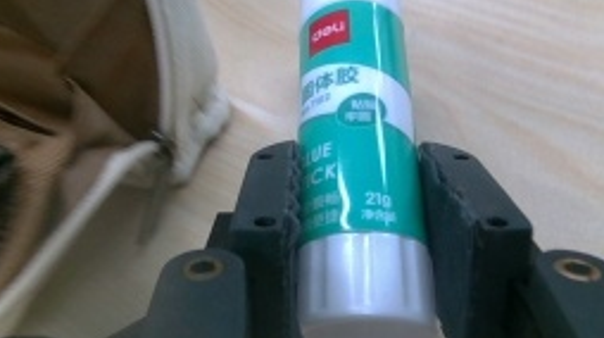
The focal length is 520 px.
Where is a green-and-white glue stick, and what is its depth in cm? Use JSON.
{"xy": [365, 296], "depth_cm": 8.2}
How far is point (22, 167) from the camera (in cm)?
11.3
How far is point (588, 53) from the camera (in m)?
0.166
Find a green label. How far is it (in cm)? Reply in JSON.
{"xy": [357, 132], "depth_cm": 9.8}
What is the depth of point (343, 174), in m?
0.094
